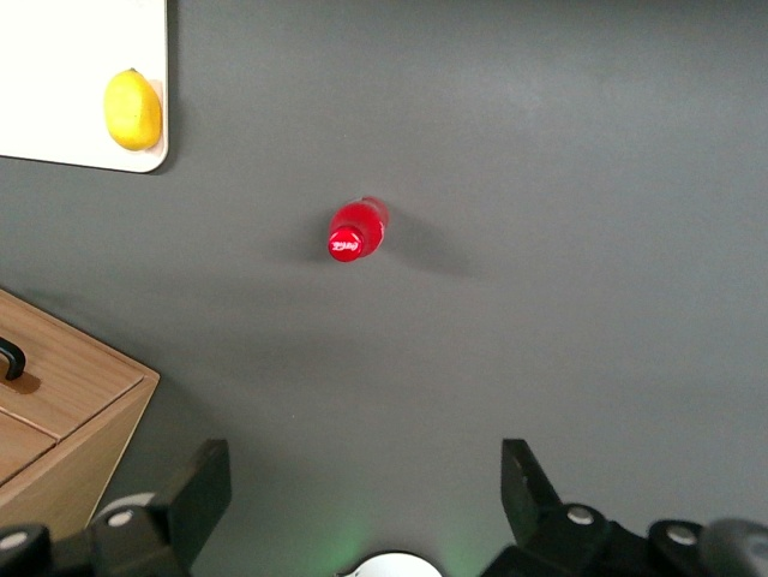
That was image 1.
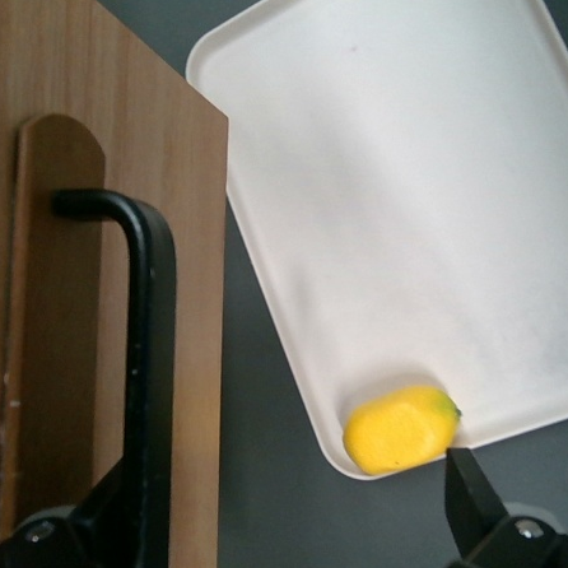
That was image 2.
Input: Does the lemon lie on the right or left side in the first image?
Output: Left.
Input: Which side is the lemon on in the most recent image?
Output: Right.
